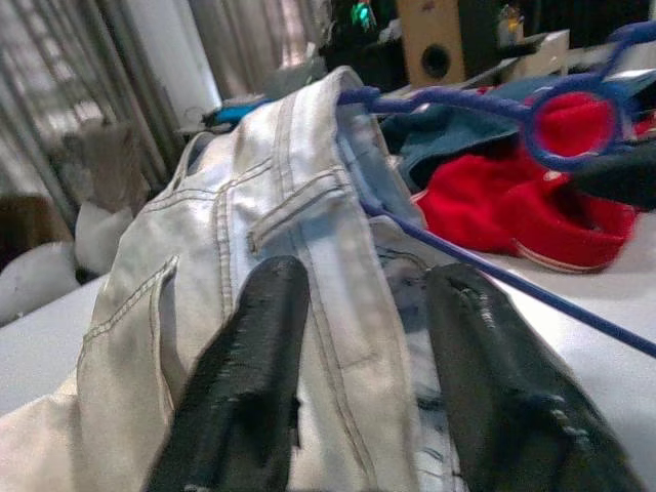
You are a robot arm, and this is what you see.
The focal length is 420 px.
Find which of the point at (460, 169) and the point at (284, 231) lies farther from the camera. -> The point at (460, 169) is the farther one.
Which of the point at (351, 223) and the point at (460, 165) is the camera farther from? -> The point at (460, 165).
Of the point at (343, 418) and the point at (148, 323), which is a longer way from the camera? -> I'd go with the point at (148, 323).
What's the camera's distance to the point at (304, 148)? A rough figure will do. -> 165 millimetres from the camera.
